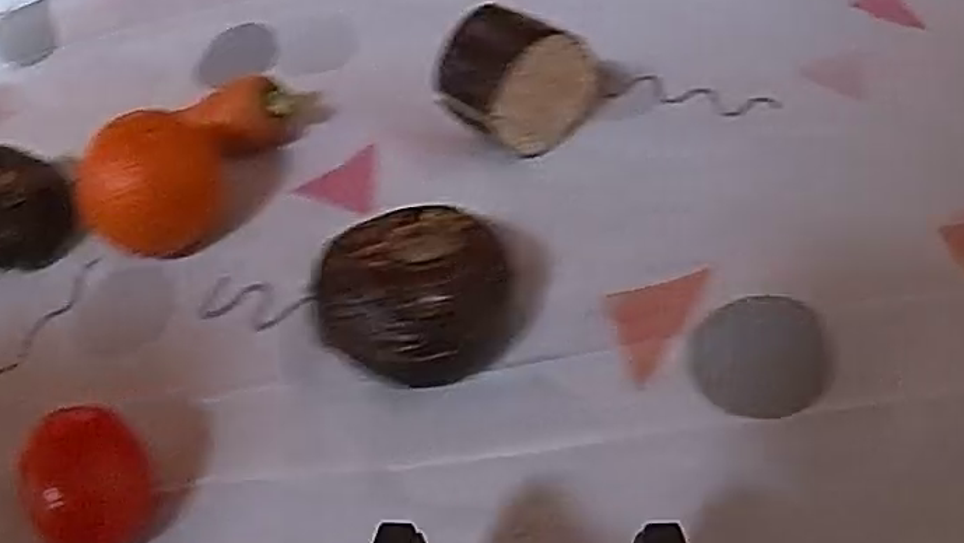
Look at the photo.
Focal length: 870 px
Q: Suppose a camera move to centre the red fruit near (83, 468) is too large. Which side of centre will the red fruit near (83, 468) end up on, right or left?
A: right
Q: Suppose the gripper picks items starting from the bottom of the frame and working up. Which of the carrot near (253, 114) or the red fruit near (83, 468) does it pick first?
A: the red fruit
Q: If I put my fingers on the left side of the carrot, from the camera's view, are they between the carrot and the dark round fruit near (409, 291)?
A: no
Q: With only rightward moves allowed in the camera's view, which of the carrot or the dark round fruit near (409, 291) should be moved to close the gap between them?
A: the carrot
Q: If a sensor reports each object's distance from the lens in meters, which reading would be lower, the red fruit near (83, 468) or the carrot?
A: the red fruit
Q: Which fits the blank to make this true, closer to or farther from: 'the red fruit near (83, 468) is ___ the camera than the carrot'?
A: closer to
